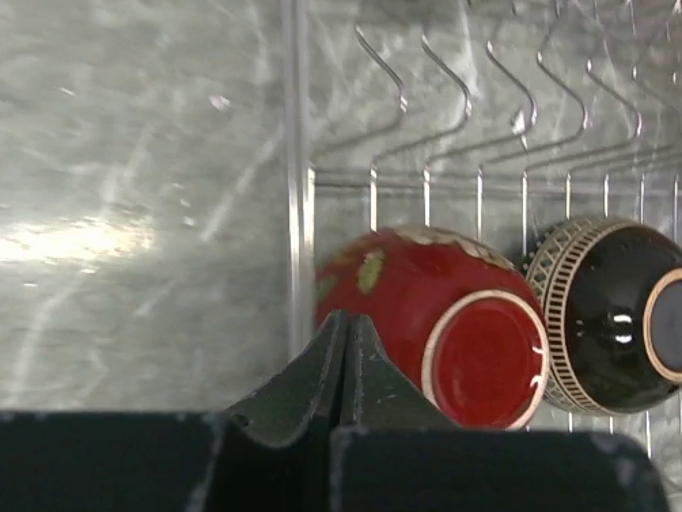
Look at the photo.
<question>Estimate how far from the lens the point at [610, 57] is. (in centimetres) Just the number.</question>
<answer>34.5</answer>
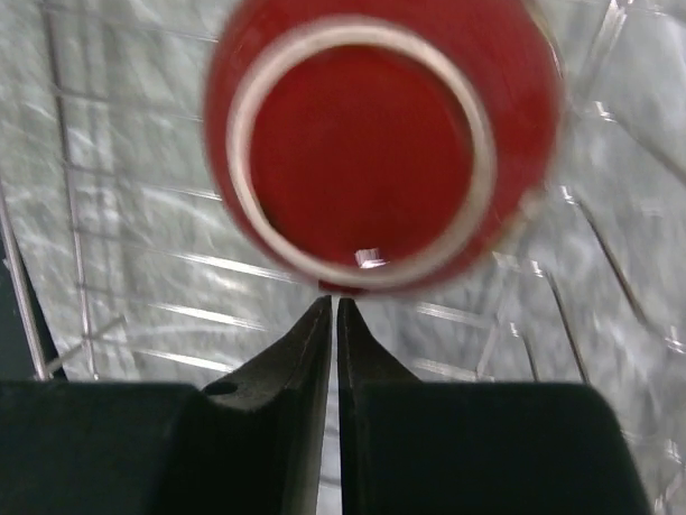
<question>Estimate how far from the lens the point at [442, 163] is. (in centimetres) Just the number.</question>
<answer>10.4</answer>
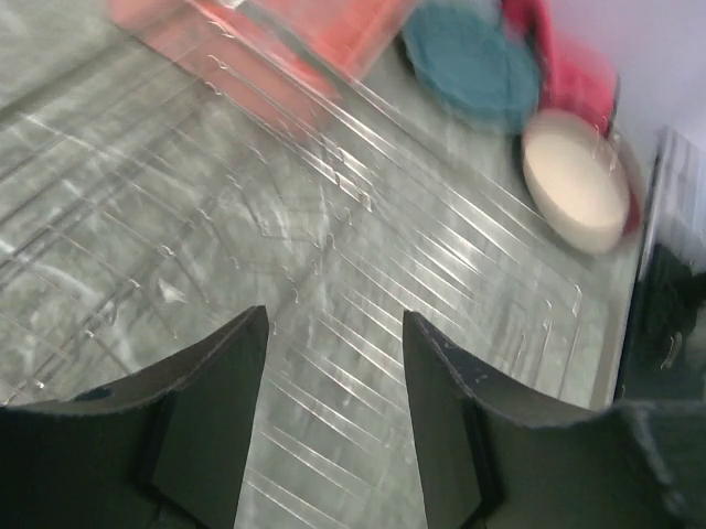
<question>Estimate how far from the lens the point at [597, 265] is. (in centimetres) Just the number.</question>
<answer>50.4</answer>
